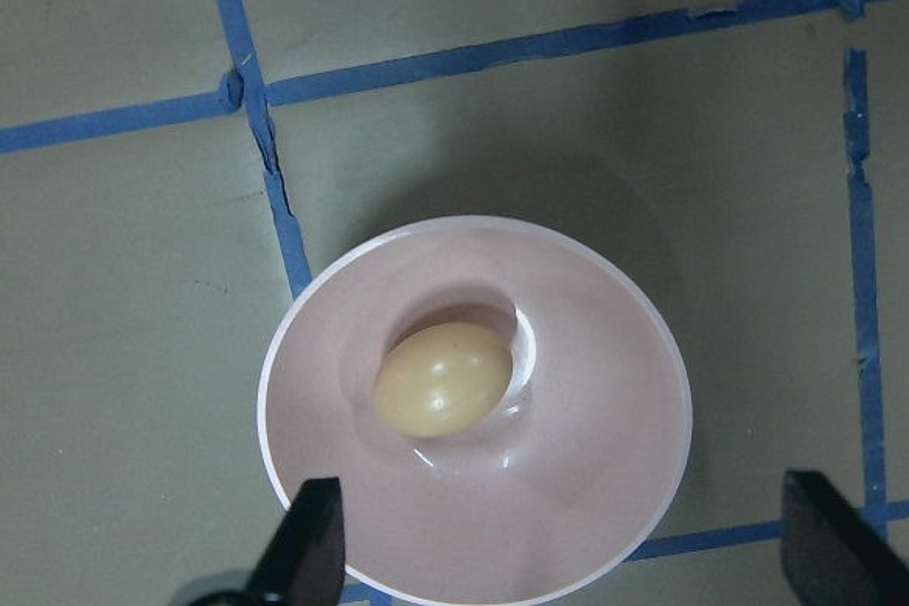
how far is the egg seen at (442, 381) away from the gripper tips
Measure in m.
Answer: That's about 0.122 meters.
